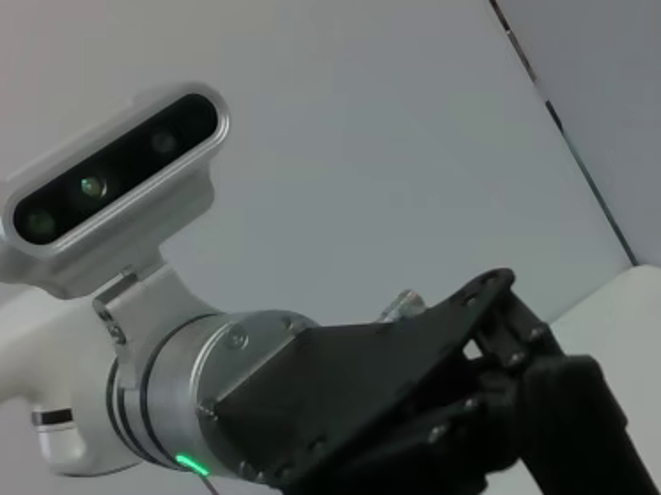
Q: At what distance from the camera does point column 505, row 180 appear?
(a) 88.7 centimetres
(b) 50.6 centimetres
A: a
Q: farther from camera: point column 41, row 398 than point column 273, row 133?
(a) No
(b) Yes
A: a
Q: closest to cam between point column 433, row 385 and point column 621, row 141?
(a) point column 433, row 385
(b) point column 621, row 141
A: a
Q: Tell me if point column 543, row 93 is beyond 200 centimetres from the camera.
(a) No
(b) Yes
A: a
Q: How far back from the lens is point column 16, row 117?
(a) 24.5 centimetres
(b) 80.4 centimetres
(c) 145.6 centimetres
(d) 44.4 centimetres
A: b
